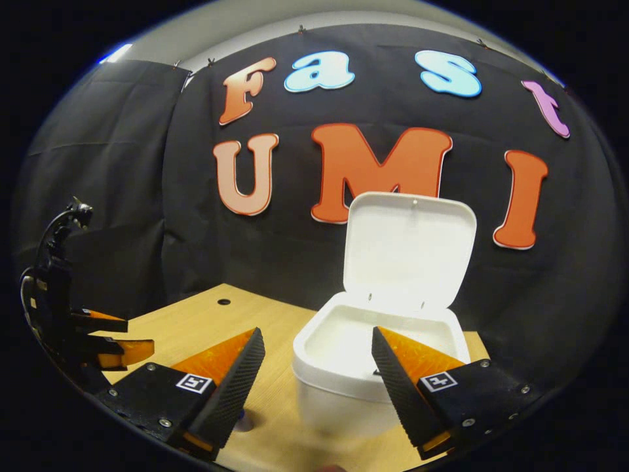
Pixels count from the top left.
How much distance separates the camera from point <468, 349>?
roughly 0.411 meters

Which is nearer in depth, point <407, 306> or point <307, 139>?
point <407, 306>

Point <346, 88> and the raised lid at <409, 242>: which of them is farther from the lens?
point <346, 88>

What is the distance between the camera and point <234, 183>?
roughly 0.640 meters

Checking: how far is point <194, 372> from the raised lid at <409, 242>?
roughly 0.290 meters

